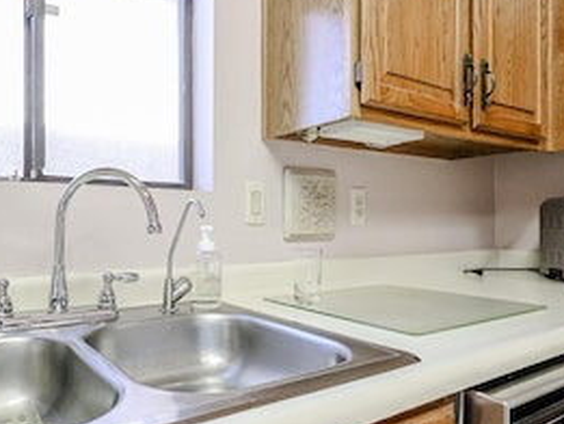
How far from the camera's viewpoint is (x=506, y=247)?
2160mm

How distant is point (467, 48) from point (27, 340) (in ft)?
4.15

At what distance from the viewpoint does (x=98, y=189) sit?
1.01 meters

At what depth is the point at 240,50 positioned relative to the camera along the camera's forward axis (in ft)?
4.19

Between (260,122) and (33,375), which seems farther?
(260,122)

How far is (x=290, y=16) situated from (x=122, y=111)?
0.49 meters

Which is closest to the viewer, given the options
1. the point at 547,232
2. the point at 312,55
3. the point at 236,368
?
the point at 236,368

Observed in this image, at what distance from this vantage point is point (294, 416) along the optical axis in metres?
0.52

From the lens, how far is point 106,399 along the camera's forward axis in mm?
606

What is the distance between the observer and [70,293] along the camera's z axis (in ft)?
3.04

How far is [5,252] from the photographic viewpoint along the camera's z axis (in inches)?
34.1

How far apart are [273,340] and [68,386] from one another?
0.39 meters

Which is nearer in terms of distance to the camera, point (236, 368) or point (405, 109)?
point (236, 368)

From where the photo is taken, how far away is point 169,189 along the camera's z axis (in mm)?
1131

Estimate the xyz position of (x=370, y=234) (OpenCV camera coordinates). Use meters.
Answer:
(0.25, 0.07, 1.61)

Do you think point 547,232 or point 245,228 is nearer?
point 245,228

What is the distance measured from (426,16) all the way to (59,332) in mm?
1096

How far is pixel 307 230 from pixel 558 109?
2.94ft

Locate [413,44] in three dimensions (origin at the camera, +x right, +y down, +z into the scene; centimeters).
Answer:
(28, -39, 122)

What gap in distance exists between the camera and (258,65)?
1312 mm

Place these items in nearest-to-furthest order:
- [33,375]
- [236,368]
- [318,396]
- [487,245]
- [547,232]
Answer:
1. [318,396]
2. [33,375]
3. [236,368]
4. [547,232]
5. [487,245]

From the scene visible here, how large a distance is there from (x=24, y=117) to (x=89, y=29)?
294 mm

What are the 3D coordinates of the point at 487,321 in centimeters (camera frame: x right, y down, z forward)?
(36, 21, 99)
